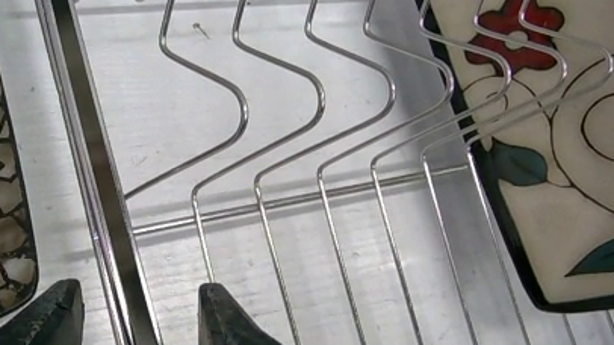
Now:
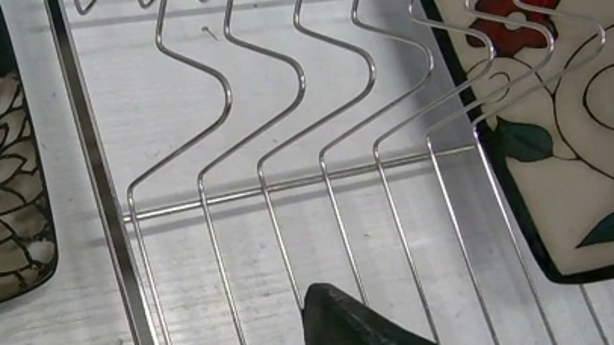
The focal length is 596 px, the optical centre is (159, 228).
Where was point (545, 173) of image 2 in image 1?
[538, 198]
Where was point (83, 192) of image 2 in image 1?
[63, 200]
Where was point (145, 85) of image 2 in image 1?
[132, 84]
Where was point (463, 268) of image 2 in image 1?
[450, 290]
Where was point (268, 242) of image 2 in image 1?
[256, 260]
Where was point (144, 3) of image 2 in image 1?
out of view
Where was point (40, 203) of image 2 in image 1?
[19, 215]
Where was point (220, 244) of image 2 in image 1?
[207, 260]
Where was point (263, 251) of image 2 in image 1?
[252, 269]
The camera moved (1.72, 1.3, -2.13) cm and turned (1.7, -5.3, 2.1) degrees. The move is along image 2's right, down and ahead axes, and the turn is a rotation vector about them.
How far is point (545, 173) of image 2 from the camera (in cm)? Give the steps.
In image 1: (538, 198)
Lens distortion: small
Without the rotation = (538, 198) rotated by (-1.7, 5.3, -2.1) degrees = (619, 198)
Disparity in x = 619 - 545 = 74 px
Pixels from centre = 619 - 159 = 460 px
Depth = (focal length * move right - pixels from centre * move ahead) / disparity = (596 * 1.72 - 460 * (-2.13)) / 74 = (1025.12 - (-979.8)) / 74 = 2004.92 / 74 = 27.1 cm
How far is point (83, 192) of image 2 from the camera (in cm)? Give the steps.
In image 1: (63, 200)
Lens distortion: small
Without the rotation = (63, 200) rotated by (-1.7, 5.3, -2.1) degrees = (118, 220)
Disparity in x = 118 - 83 = 35 px
Pixels from centre = 118 - 159 = -41 px
Depth = (focal length * move right - pixels from centre * move ahead) / disparity = (596 * 1.72 - (-41) * (-2.13)) / 35 = (1025.12 - 87.33) / 35 = 937.79 / 35 = 26.8 cm
